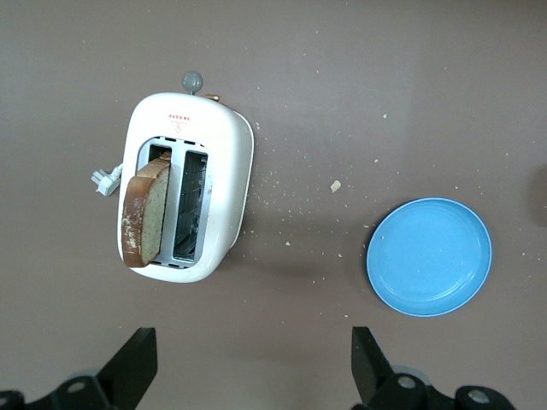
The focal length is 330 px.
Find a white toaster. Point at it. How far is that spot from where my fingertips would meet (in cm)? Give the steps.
Where the fingertips would meet: at (255, 333), depth ≈ 16.4 cm
White toaster: at (208, 137), depth ≈ 36.4 cm
Forward = object depth − fingertip depth = 36.4 − 16.4 = 20.0 cm
Right of the fingertips ≈ -6.5 cm
Down from the fingertips ≈ -14.1 cm
Distance = √(forward² + right² + down²) = √(20.0² + (-6.5)² + (-14.1)²) = 25.3 cm
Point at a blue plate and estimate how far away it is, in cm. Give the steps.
Pixel: (430, 251)
Opposite edges: (367, 257), (491, 257)
Span in pixels = 491 − 367 = 124 px
Physical span ≈ 19.5 cm
Distance = focal length × physical span / span in pixels = 330 × 19.5 / 124 = 51.9 cm
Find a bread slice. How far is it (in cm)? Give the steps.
Pixel: (145, 198)
Opposite edges: (136, 266), (149, 162)
Span in pixels = √((149 − 136)² + (266 − 162)²) = 105 px
Physical span ≈ 10.9 cm
Distance = focal length × physical span / span in pixels = 330 × 10.9 / 105 = 34.3 cm
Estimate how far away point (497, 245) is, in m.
0.541
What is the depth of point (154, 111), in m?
0.359
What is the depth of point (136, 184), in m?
0.314
